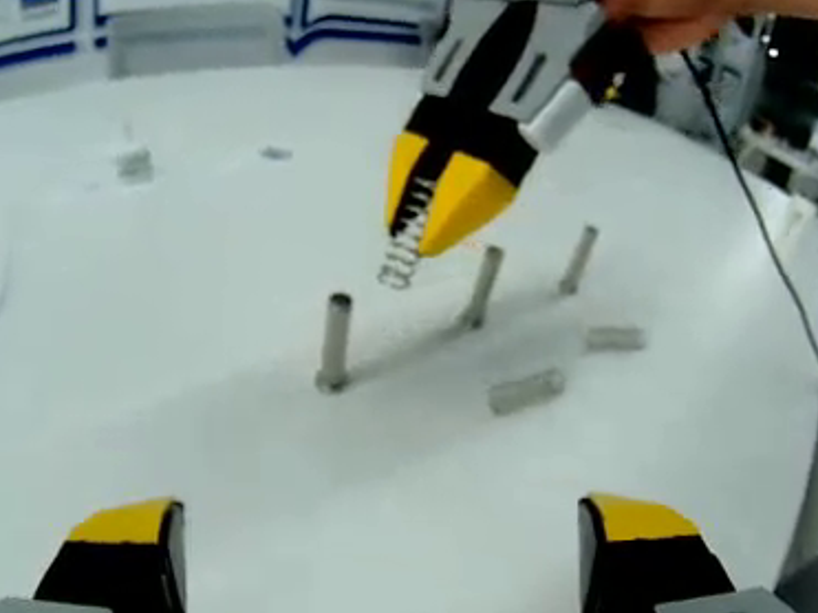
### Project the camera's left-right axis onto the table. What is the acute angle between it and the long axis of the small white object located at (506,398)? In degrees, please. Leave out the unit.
24

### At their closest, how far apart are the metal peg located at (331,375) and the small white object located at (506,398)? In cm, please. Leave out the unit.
7.8

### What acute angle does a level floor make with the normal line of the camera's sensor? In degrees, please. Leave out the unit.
36

